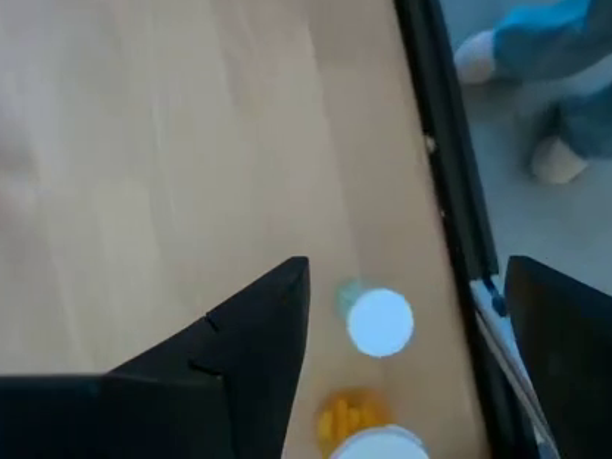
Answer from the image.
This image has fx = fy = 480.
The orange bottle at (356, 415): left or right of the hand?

left

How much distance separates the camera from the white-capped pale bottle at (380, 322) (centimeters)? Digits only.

18.7

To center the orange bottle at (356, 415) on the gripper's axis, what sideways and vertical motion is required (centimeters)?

left by 1.3, down by 12.4

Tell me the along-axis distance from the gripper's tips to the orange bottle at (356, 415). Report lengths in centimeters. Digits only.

8.6

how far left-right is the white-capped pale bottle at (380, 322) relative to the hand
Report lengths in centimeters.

left by 0.3

